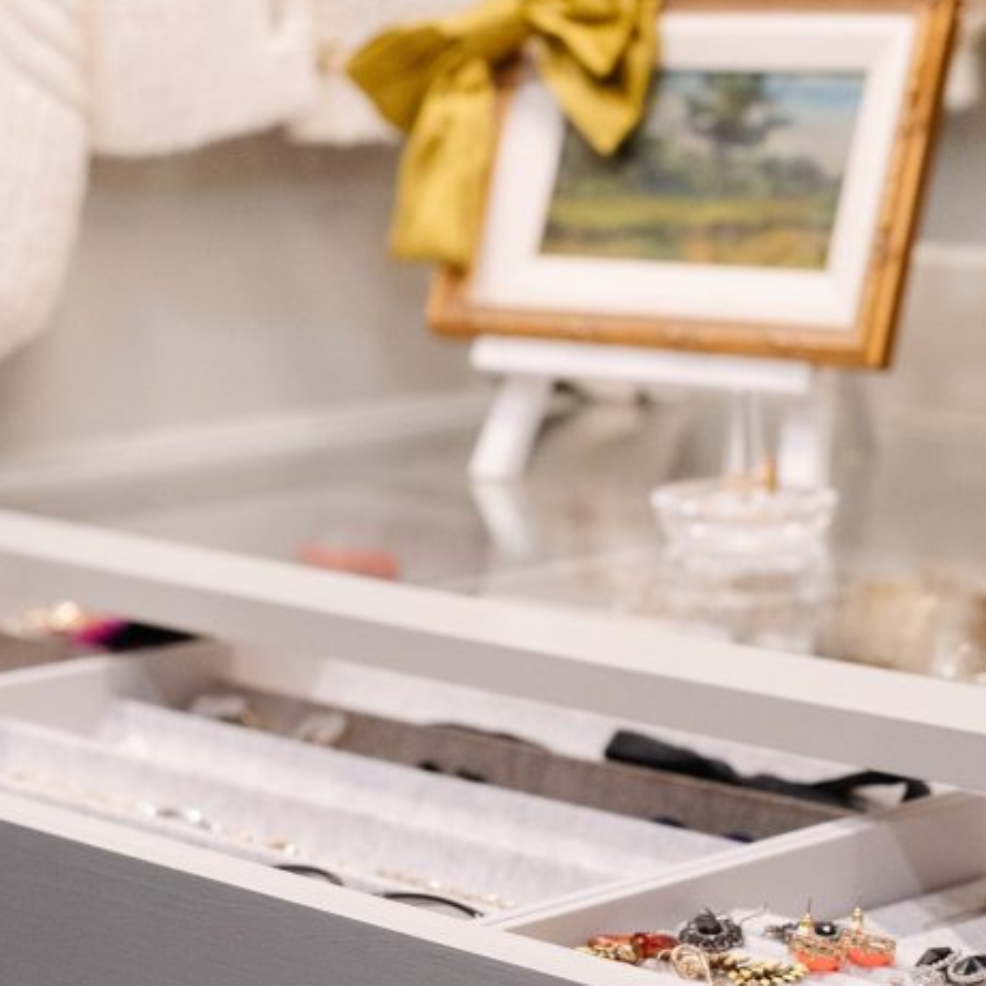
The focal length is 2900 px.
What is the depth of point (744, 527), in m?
1.551
